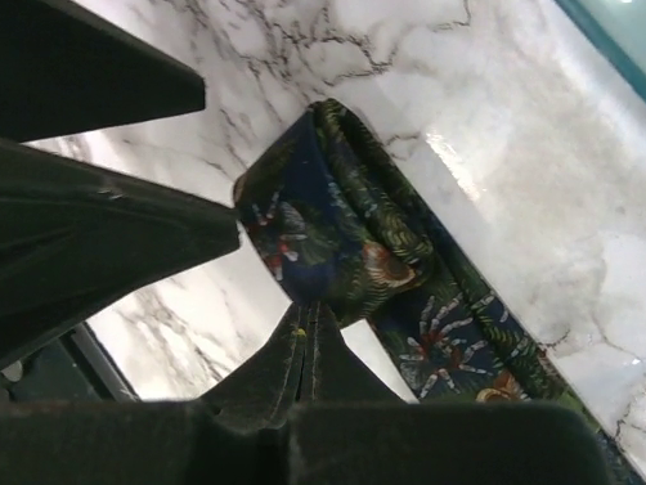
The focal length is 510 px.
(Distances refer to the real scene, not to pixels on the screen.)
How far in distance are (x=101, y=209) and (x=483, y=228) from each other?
110mm

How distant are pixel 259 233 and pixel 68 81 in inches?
2.72

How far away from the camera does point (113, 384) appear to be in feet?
0.96

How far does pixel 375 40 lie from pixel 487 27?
0.114ft

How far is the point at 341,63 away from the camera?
167 mm

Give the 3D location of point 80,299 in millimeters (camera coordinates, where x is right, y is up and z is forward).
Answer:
(-57, -13, 119)

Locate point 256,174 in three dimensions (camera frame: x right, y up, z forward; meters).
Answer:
(-0.021, 0.022, 0.161)

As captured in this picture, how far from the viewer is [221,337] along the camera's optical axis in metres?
0.23

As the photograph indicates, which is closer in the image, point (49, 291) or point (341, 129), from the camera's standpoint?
point (49, 291)

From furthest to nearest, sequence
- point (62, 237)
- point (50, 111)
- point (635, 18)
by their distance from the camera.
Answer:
point (50, 111), point (635, 18), point (62, 237)

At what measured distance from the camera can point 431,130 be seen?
0.519 feet

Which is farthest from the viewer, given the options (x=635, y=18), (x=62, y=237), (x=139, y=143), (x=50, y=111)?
(x=139, y=143)

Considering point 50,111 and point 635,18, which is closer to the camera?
point 635,18

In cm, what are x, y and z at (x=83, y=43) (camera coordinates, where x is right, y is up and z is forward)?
(-6.4, 5.3, 13.5)

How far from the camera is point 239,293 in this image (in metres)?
0.22

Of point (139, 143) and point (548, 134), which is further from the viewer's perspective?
point (139, 143)

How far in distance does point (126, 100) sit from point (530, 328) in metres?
0.14

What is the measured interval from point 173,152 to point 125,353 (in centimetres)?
12.4

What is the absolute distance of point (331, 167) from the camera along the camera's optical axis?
145 mm

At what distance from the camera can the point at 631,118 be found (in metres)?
0.13

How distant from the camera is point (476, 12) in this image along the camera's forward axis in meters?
0.14

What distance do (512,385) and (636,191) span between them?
6.8cm

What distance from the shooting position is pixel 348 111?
159mm
